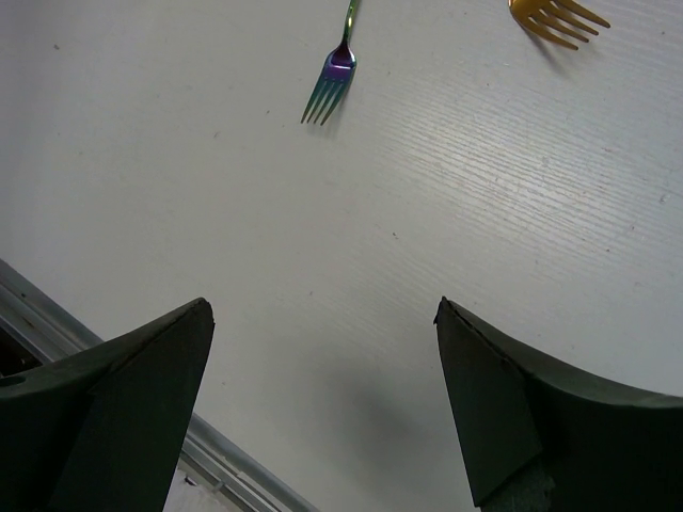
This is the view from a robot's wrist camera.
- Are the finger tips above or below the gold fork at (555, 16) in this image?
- Below
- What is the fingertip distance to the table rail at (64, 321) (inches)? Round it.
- Approximately 14 in
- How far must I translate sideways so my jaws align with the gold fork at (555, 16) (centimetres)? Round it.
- 13 cm to the right
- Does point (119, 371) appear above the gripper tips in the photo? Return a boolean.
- False
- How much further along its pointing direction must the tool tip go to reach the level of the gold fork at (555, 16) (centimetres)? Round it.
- Approximately 19 cm
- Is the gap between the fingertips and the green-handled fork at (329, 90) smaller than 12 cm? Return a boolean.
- False
